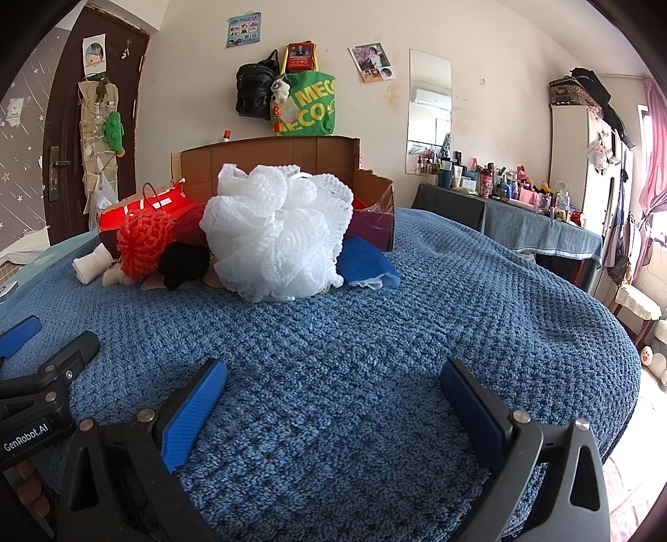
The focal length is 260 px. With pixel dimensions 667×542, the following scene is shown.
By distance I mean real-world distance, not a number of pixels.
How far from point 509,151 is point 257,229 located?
201.4 centimetres

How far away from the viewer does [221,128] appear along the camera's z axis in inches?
45.46

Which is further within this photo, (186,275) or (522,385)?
(186,275)

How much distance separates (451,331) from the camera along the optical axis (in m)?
0.134

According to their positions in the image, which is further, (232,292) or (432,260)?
(432,260)

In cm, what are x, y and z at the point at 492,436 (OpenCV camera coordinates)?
(4.9, 4.5, 5.8)

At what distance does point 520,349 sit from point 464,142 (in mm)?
1710

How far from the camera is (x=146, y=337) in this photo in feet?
0.388

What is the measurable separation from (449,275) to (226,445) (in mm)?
203

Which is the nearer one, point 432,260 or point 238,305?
point 238,305

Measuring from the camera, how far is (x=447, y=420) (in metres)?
0.082

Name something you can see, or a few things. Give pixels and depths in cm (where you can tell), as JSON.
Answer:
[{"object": "rolled white sock", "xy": [90, 267]}, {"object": "blue cloth", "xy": [367, 265], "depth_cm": 18.9}, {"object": "large white mesh pouf", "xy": [277, 236]}, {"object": "orange mesh pouf", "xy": [144, 242]}, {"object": "cluttered dresser", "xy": [521, 209]}, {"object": "black knitted ball", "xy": [184, 263], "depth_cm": 16.4}]

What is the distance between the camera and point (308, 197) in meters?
0.146

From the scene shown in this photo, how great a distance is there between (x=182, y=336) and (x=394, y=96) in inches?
63.38

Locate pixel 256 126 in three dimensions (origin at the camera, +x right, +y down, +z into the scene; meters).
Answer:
(-0.437, -0.920, 1.179)

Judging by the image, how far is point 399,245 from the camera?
276mm

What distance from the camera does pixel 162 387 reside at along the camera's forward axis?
89 mm

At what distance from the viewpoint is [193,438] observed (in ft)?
0.222
